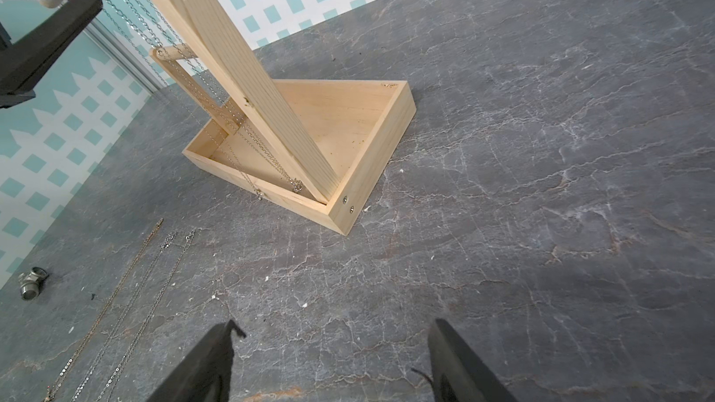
forward gap from fingertips along the gripper's pointing direction to the jewelry display stand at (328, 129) = 29 centimeters
